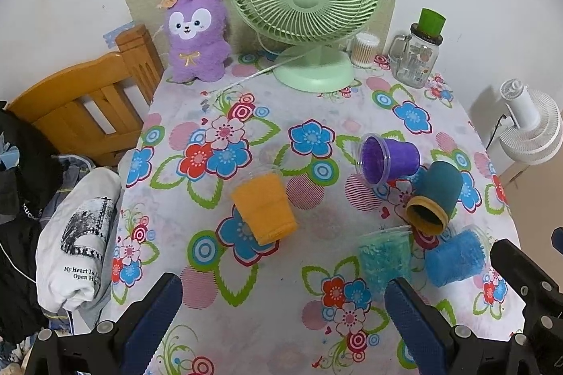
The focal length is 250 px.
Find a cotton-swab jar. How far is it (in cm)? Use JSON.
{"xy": [365, 49], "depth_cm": 44.2}
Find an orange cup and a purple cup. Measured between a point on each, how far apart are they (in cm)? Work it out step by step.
Orange cup: pixel (264, 208), depth ~ 29.0 cm
Purple cup: pixel (390, 160), depth ~ 29.8 cm
Offset across the image ~ 17.4 cm
Depth offset = 29.8 - 29.0 = 0.8 cm
Straight-line distance = sqrt(offset across the image**2 + depth offset**2) = sqrt(17.4**2 + 0.8**2) = 17.4 cm
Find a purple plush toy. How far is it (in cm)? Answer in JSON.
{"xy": [197, 33], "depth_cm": 37.3}
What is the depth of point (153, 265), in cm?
31.4
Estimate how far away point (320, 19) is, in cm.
27.2
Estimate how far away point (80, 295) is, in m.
0.36
